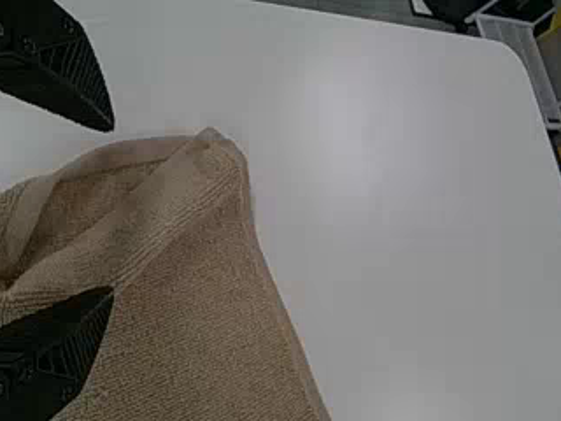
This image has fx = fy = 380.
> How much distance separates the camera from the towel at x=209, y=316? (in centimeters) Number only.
22
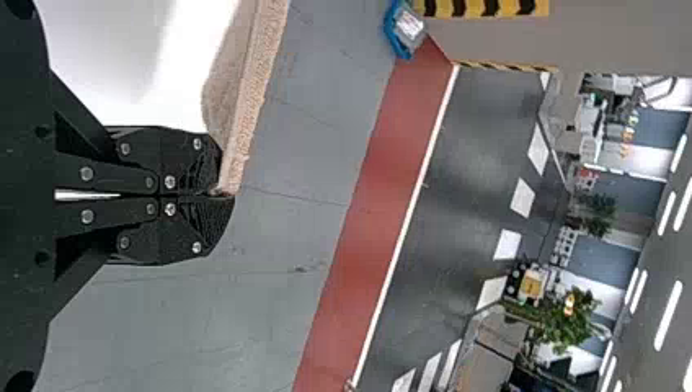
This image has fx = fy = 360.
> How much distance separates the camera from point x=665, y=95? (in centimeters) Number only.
927
